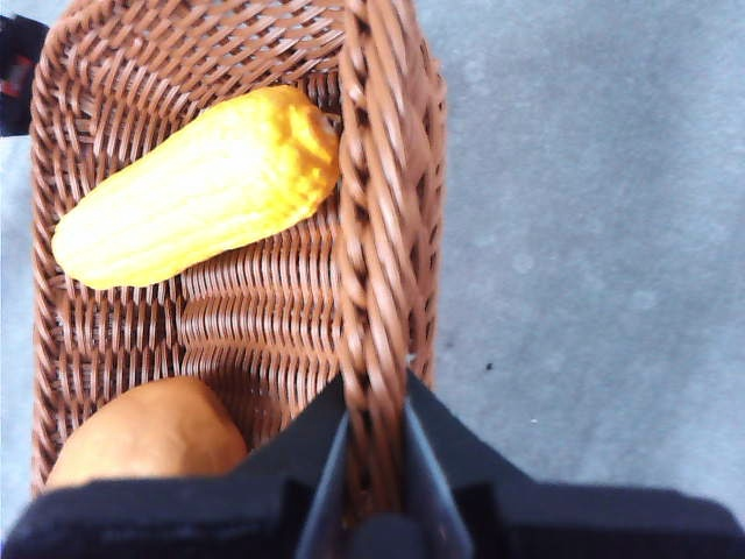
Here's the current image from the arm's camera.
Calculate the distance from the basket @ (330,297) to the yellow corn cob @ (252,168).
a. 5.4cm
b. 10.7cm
a

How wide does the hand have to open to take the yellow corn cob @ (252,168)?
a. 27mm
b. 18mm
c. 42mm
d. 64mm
c

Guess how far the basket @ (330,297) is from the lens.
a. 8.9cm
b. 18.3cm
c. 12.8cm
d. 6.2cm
b

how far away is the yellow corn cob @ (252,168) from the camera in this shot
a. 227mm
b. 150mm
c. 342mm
b

